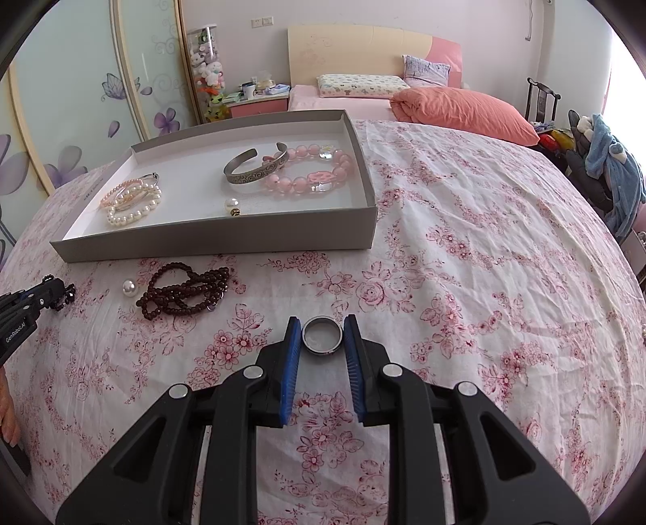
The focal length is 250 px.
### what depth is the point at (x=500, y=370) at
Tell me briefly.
Around 4.1in.

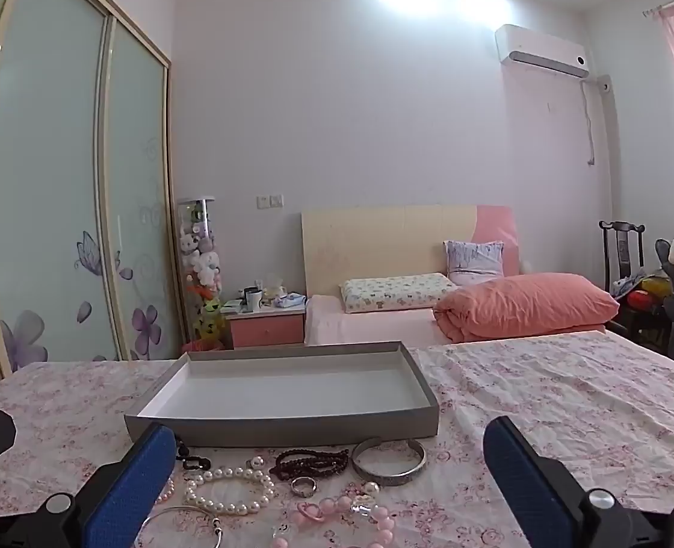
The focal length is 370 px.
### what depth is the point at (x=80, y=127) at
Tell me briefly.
Around 50.7in.

